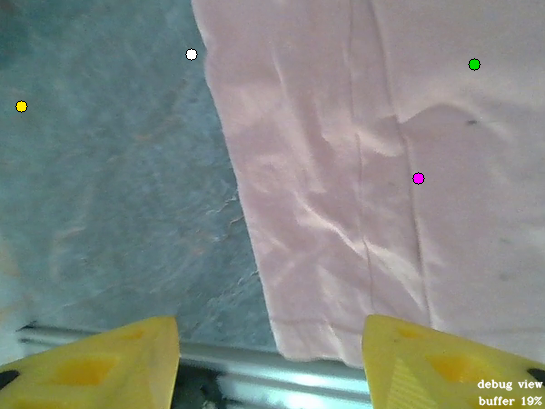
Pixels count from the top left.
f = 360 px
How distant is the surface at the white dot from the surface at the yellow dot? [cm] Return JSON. {"answer_cm": 23.5}
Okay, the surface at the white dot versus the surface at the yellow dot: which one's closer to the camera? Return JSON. {"answer": "surface at the white dot"}
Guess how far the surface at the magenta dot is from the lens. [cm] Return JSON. {"answer_cm": 18.6}
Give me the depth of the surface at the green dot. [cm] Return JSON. {"answer_cm": 15.9}
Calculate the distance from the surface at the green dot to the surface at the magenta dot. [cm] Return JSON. {"answer_cm": 5.9}
